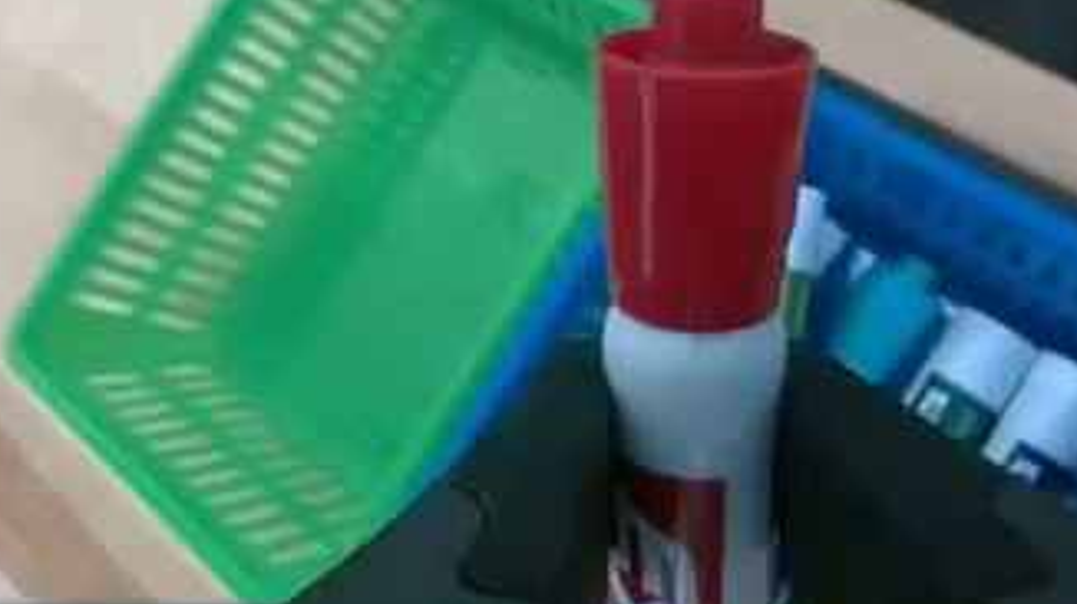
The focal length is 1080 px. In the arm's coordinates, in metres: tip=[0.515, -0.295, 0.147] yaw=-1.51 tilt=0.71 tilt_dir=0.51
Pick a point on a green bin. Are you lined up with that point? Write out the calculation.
Green bin: at (302, 222)
Spot straight below the gripper: (690, 377)
Gap right in the image ≈ -0.149 m
Gap up in the image ≈ 0.062 m
Image right, in the arm's axes = (cos(yaw), sin(yaw)) = (cos(-1.51), sin(-1.51)) = (0.061, -0.998)
Image up, in the arm's axes = (-sin(yaw), cos(yaw)) = (0.998, 0.061)
Move = gap right × image right + gap up × image up = -0.149 × (0.061, -0.998) + 0.062 × (0.998, 0.061) = (0.053, 0.152) m
New position = tip + move = (0.515, -0.295) + (0.053, 0.152) = (0.568, -0.143) m
Distance to move = √(0.053² + 0.152²) = 0.161 m
Lined up (within 0.02 m)? 0.161 ≥ 0.02, so no
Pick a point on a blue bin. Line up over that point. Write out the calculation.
Blue bin: at (1012, 371)
Spot straight below the gripper: (690, 377)
Gap right in the image ≈ 0.033 m
Gap up in the image ≈ 0.013 m
Image right, in the arm's axes = (cos(yaw), sin(yaw)) = (cos(-1.51), sin(-1.51)) = (0.061, -0.998)
Image up, in the arm's axes = (-sin(yaw), cos(yaw)) = (0.998, 0.061)
Move = gap right × image right + gap up × image up = 0.033 × (0.061, -0.998) + 0.013 × (0.998, 0.061) = (0.015, -0.032) m
New position = tip + move = (0.515, -0.295) + (0.015, -0.032) = (0.530, -0.327) m
Distance to move = √(0.015² + (-0.032)²) = 0.035 m
Lined up before the move (within 0.02 m)? 0.035 ≥ 0.02, so no
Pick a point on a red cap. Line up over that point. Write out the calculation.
Red cap: at (705, 169)
Spot straight below the gripper: (690, 377)
Gap right in the image ≈ 0.009 m
Gap up in the image ≈ 0.013 m
Image right, in the arm's axes = (cos(yaw), sin(yaw)) = (cos(-1.51), sin(-1.51)) = (0.061, -0.998)
Image up, in the arm's axes = (-sin(yaw), cos(yaw)) = (0.998, 0.061)
Move = gap right × image right + gap up × image up = 0.009 × (0.061, -0.998) + 0.013 × (0.998, 0.061) = (0.014, -0.008) m
New position = tip + move = (0.515, -0.295) + (0.014, -0.008) = (0.529, -0.303) m
Distance to move = √(0.014² + (-0.008)²) = 0.016 m
Lined up before the move (within 0.02 m)? 0.016 < 0.02, so yes
